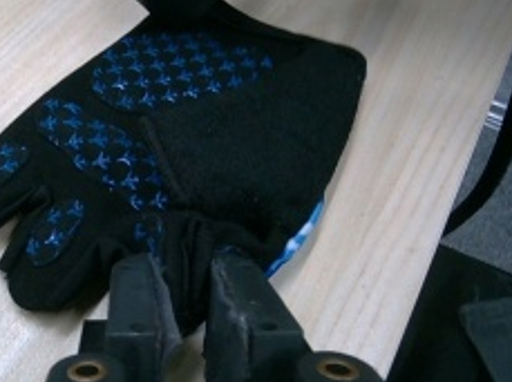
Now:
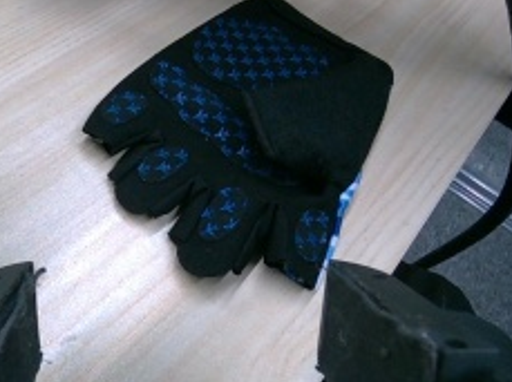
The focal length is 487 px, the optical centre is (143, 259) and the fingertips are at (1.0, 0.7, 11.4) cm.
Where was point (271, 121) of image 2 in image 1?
[181, 155]
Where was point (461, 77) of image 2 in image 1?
[454, 28]
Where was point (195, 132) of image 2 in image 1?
[96, 182]
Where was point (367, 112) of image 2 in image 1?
[324, 120]
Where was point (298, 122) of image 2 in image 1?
[220, 150]
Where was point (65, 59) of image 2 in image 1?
out of view
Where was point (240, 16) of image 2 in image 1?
[154, 30]
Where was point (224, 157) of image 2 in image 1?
[134, 210]
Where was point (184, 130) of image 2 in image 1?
[80, 181]
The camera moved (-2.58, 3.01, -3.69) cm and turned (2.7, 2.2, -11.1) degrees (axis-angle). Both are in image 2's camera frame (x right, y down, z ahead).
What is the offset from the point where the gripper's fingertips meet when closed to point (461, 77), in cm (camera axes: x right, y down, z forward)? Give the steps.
Same point in image 1: (454, 28)
Lens distortion: small
With the camera's turn undone = (454, 28) rotated by (-2.7, -2.2, 11.1) degrees = (458, 120)
Disparity in y = 120 - 77 = 43 px
Pixels from centre = 120 - 259 = -139 px
Depth = (focal length · move down - pixels from centre · move ahead) / disparity = (487 · 3.01 - (-139) · (-3.69)) / 43 = (1465.87 - 512.91) / 43 = 952.96 / 43 = 22.2 cm
Right of the camera ≈ 14.6 cm
Down from the camera ≈ -8.5 cm
Offset = (right, down, depth) - fingertips = (14.6, -8.5, 22.2) - (1.0, 0.7, 11.4) = (13.6, -9.2, 10.8) cm
Between the fingers? no
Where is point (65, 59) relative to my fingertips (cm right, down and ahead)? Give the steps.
Same point in image 1: out of view, so can't triangulate
Depth ≈ 17.9 cm
Right of the camera = (x - centre x) · depth / focal length = (65 - 143) · 17.9 / 487 = -2.9 cm
Down from the camera = (y - centre y) · depth / focal length = (59 - 259) · 17.9 / 487 = -7.4 cm
Offset = (right, down, depth) - fingertips = (-2.9, -7.4, 17.9) - (1.0, 0.7, 11.4) = (-3.9, -8.1, 6.5) cm
Between the fingers? no
